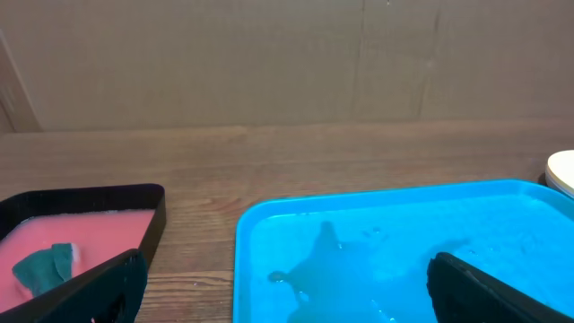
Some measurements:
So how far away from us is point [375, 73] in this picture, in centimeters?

Relative to the camera, point [375, 73] sits at a depth of 57.9 centimeters.

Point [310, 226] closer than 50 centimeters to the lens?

Yep

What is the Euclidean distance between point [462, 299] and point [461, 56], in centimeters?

distance from point [462, 299] to point [461, 56] is roughly 62.3 centimeters

